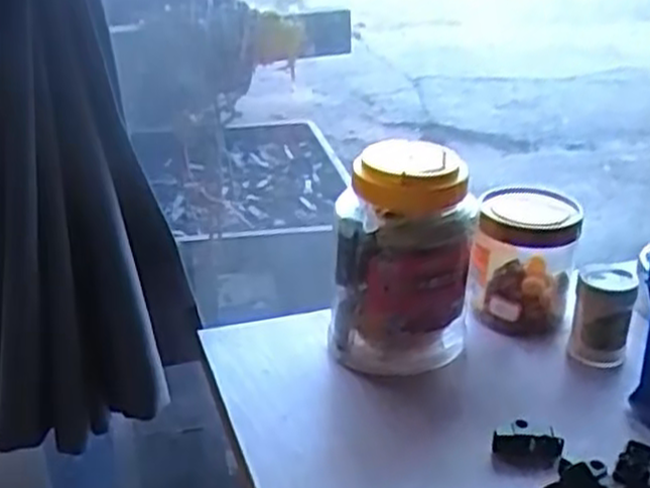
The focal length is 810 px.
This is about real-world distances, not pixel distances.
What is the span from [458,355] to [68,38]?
387 mm

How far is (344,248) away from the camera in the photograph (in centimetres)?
62.4

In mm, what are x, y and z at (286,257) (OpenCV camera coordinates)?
(-59, 21, 1243)

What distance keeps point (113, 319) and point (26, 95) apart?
0.229 m

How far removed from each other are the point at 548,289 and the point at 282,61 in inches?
18.49

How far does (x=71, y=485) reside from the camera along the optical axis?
1130 mm

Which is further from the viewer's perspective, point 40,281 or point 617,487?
point 40,281

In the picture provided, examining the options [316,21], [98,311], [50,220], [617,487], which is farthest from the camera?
[316,21]

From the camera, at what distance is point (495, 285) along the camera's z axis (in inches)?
28.79

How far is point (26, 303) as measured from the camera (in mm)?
667

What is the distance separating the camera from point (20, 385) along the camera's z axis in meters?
0.720

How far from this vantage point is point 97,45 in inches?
19.41

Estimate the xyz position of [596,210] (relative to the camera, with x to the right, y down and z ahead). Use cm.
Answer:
(90.2, -11.2, 272.9)

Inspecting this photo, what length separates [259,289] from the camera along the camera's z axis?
1.270 meters

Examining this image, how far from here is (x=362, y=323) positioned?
2.122 ft

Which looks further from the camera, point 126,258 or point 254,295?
point 254,295

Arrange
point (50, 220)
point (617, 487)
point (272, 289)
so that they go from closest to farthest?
1. point (617, 487)
2. point (50, 220)
3. point (272, 289)

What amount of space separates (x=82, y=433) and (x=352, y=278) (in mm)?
276

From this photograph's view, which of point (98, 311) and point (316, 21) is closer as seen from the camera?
point (98, 311)

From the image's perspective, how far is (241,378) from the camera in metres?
0.630

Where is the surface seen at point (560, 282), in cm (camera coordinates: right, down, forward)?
(20.5, 3.4, 71.1)

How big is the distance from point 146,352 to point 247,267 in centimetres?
55.8

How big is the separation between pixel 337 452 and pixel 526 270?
27.3 centimetres
